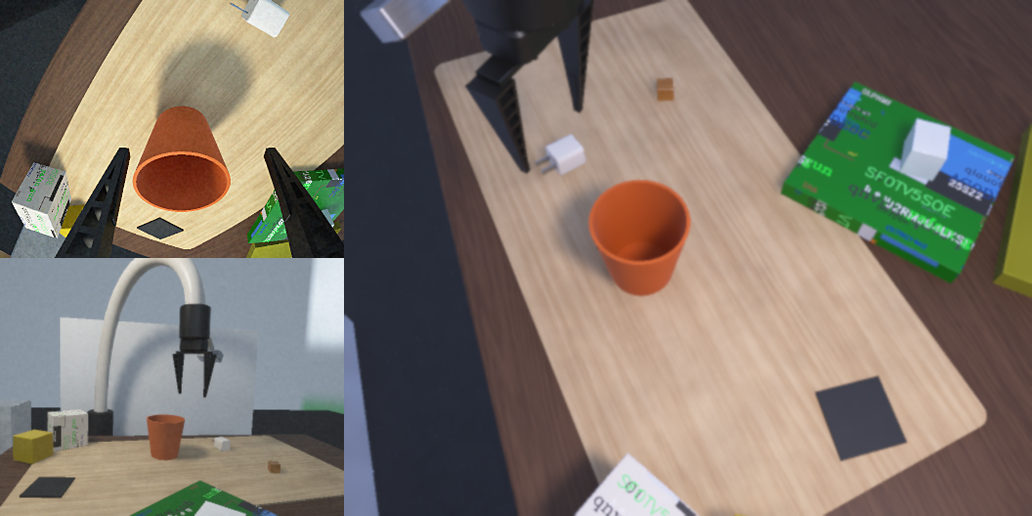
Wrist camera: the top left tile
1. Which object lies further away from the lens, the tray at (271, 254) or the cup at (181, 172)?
The tray
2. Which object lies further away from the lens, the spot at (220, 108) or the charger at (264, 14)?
The spot at (220, 108)
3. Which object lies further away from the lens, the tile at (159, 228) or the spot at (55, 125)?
The tile at (159, 228)
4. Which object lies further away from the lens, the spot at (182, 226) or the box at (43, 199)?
The spot at (182, 226)
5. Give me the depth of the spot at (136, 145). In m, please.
0.286 m
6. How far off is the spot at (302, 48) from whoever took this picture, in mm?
203 mm
